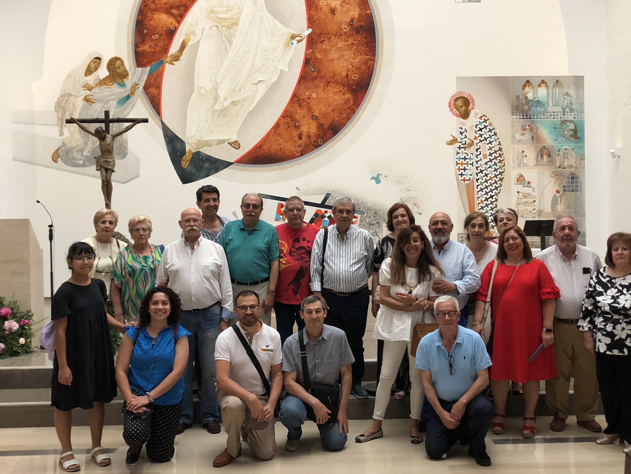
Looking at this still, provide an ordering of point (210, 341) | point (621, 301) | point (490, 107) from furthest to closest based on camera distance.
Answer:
point (490, 107)
point (210, 341)
point (621, 301)

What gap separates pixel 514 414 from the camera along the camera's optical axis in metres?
5.33

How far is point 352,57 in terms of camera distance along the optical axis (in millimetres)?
10152

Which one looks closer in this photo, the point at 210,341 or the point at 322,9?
the point at 210,341

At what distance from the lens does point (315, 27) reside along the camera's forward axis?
33.4 ft

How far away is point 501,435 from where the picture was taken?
4.89 meters

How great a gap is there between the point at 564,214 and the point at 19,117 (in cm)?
848

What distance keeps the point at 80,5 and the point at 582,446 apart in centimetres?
928

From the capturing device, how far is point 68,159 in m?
10.2

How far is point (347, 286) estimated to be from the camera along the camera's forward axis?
519 cm

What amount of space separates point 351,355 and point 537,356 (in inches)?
54.2

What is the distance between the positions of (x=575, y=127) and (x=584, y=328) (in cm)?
630

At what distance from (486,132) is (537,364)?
588 cm

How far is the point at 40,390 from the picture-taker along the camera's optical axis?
19.8 feet

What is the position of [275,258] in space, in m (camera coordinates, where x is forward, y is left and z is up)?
(5.39, 0.33, -0.17)

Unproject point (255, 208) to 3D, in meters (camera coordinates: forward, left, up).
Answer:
(5.30, 0.48, 0.23)

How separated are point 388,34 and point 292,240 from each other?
5.66 metres

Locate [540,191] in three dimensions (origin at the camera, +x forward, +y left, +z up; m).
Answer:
(10.00, -3.46, 0.69)

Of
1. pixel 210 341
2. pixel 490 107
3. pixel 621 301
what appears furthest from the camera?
pixel 490 107

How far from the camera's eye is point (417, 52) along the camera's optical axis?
10.1m

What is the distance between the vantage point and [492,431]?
4943 millimetres

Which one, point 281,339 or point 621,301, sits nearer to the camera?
point 621,301

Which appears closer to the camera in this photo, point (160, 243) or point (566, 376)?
point (566, 376)
